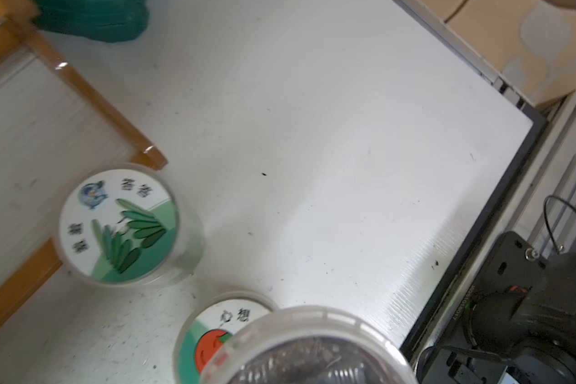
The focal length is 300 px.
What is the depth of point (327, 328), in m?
0.09
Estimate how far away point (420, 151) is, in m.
0.35
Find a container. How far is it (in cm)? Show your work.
Location: (126, 238)
Endpoints: (128, 163), (128, 286)
Span in pixels = 286 - 163 = 123 px
Physical span ≈ 8.0 cm
Depth = focal length · physical span / span in pixels = 300 · 8.0 / 123 = 19.5 cm
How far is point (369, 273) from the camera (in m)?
0.32
